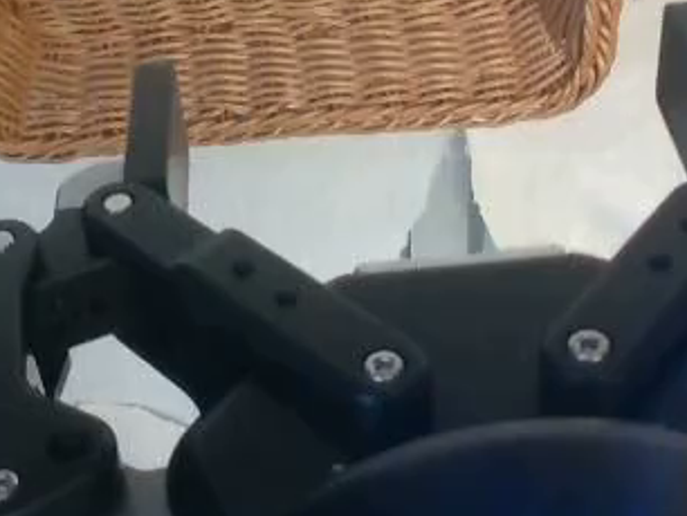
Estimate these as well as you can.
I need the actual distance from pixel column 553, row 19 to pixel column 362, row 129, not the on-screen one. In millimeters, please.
It comes to 95 millimeters.

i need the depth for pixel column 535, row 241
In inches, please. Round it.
I'd say 30 inches.

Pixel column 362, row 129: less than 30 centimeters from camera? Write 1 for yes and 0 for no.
0

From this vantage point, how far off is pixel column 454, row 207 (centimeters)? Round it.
74 centimeters.

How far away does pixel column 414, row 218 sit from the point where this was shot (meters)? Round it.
Close to 0.74 meters.

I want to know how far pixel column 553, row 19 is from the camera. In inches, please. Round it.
Somewhere near 24 inches.

